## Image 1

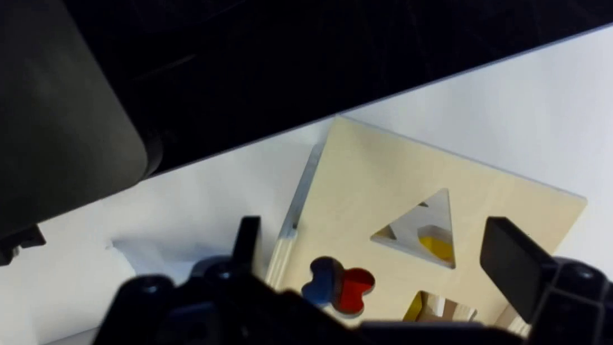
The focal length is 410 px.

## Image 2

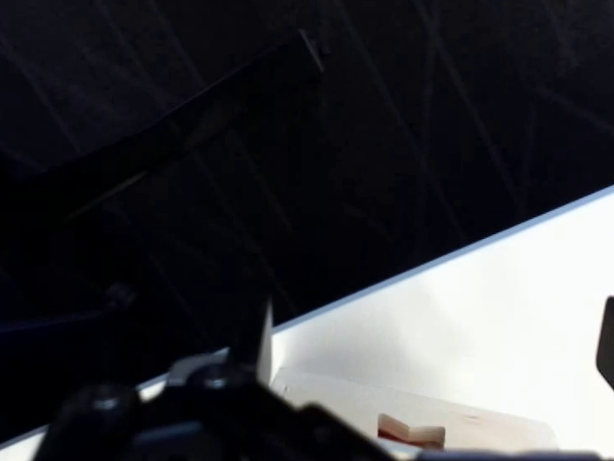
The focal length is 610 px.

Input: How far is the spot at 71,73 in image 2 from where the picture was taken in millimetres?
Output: 1077
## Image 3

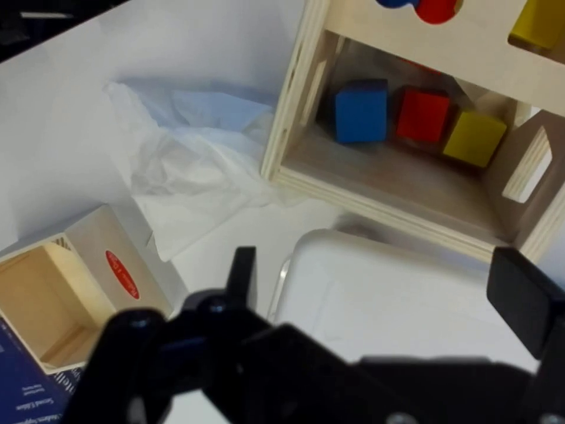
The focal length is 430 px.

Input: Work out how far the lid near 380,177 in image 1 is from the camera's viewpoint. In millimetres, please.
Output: 209
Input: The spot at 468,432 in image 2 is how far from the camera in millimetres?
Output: 287
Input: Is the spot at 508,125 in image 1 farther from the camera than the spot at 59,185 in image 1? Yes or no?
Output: Yes
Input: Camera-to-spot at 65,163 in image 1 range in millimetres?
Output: 207
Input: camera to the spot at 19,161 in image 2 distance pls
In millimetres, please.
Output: 1151
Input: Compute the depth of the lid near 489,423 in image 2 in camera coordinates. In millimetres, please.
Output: 294
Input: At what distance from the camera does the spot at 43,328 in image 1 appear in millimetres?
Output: 496
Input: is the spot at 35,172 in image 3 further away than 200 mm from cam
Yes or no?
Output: Yes
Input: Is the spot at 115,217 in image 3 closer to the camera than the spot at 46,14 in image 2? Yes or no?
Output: Yes
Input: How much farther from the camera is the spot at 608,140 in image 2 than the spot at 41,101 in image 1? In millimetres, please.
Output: 750
